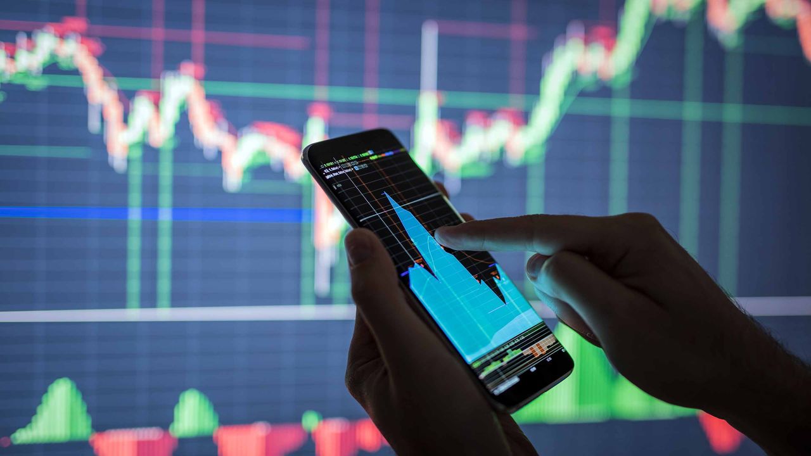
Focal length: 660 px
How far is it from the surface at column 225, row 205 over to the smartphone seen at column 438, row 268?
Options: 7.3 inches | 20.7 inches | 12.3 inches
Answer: 7.3 inches
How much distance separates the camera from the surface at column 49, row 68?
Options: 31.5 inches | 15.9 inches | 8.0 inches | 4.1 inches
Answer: 15.9 inches
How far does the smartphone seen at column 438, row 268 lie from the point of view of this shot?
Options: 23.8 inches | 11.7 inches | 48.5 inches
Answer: 11.7 inches
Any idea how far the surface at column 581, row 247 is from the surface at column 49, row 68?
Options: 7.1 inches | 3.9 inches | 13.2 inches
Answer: 13.2 inches
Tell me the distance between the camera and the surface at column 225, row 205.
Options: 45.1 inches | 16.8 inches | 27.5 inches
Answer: 16.8 inches
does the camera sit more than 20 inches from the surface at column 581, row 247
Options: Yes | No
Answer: No
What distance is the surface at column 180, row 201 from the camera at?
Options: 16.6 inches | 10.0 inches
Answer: 16.6 inches
